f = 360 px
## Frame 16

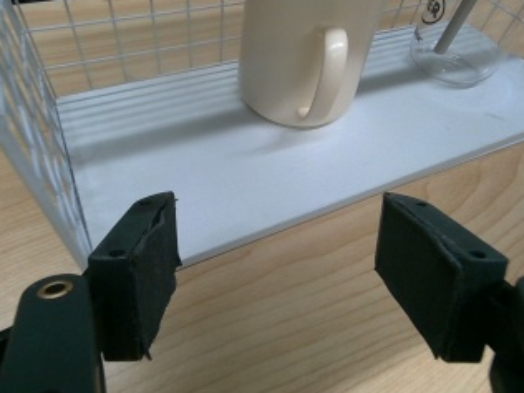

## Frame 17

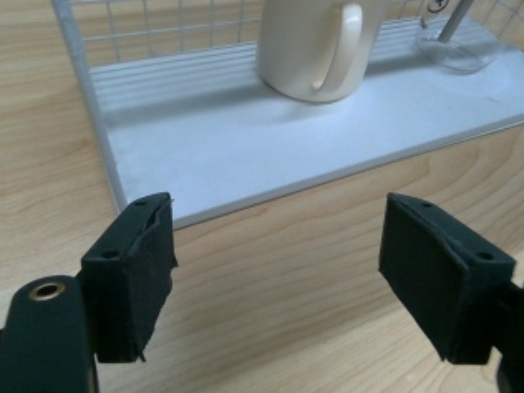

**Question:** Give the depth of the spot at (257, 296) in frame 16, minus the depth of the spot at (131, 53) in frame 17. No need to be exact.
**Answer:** -11 cm

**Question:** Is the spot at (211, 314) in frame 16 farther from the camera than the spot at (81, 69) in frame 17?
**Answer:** yes

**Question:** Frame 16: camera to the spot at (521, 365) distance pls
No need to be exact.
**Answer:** ~6 cm

